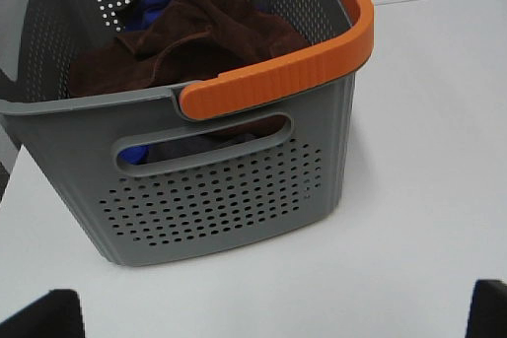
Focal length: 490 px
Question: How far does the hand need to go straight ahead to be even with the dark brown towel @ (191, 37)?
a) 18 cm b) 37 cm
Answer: b)

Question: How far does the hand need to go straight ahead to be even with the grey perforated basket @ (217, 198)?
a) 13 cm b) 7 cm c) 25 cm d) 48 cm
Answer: c)

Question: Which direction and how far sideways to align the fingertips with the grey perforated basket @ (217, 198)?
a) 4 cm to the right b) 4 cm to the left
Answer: b)

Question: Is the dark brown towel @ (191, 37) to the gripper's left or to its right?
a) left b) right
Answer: a)

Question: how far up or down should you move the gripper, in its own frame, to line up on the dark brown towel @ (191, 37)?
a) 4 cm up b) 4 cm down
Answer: a)

